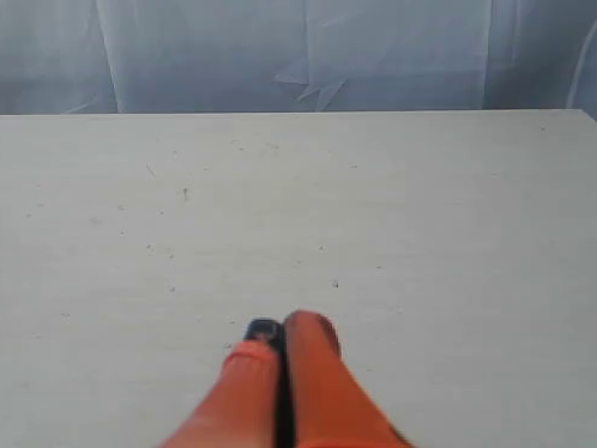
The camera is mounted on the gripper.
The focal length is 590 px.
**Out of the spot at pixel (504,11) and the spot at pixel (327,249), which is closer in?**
spot at pixel (327,249)

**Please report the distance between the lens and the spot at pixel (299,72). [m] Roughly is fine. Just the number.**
0.73

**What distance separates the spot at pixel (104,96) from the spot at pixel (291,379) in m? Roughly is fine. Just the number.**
0.71

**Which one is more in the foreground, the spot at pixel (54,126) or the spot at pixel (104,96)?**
spot at pixel (54,126)

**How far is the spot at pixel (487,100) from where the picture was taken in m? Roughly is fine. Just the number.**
0.76

